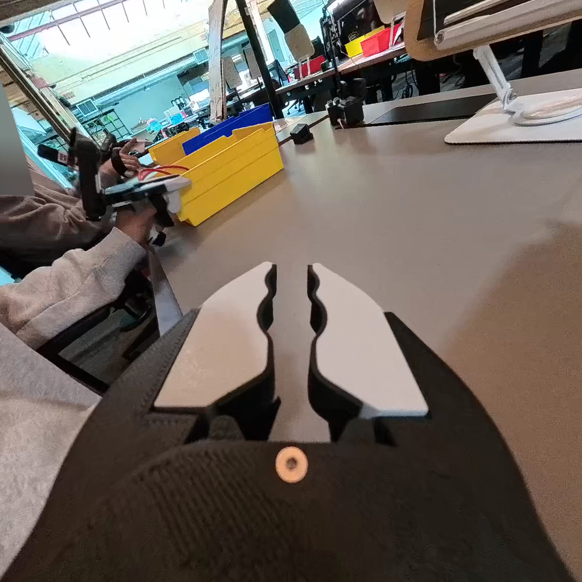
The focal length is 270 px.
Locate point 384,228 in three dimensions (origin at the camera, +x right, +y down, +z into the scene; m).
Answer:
(0.114, -0.080, 0.322)

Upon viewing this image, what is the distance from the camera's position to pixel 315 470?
5.2 cm

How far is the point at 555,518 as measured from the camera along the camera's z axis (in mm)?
122

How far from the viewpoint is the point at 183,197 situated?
1.734 ft

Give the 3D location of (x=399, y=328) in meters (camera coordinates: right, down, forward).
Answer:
(0.037, 0.012, 0.090)

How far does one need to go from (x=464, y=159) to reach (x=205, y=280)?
1.341 feet

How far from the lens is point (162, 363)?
2.98 inches

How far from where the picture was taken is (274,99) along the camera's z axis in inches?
61.13

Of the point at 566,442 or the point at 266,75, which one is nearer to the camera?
the point at 566,442

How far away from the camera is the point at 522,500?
0.169 ft

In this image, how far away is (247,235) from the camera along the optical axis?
17.80 inches

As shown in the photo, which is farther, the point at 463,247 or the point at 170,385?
the point at 463,247

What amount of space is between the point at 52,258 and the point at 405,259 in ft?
3.343

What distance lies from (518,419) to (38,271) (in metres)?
0.627

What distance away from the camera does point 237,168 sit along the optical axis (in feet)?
1.866

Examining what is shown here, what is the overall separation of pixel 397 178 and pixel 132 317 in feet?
6.113

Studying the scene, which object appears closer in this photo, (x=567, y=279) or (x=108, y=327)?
(x=567, y=279)
